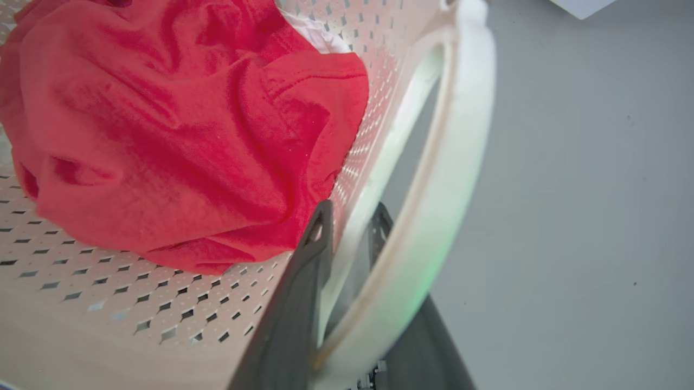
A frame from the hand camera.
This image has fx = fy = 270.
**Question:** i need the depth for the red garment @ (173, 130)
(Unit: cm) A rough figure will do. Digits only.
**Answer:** 17

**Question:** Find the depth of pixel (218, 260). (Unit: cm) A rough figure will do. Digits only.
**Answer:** 19

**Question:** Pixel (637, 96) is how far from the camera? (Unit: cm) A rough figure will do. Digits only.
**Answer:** 42

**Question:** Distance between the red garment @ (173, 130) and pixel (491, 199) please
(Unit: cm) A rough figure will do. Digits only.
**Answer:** 41

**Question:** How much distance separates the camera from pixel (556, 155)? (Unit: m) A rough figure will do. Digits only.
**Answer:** 0.42

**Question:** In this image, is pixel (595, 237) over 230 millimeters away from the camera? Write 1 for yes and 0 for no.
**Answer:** 1

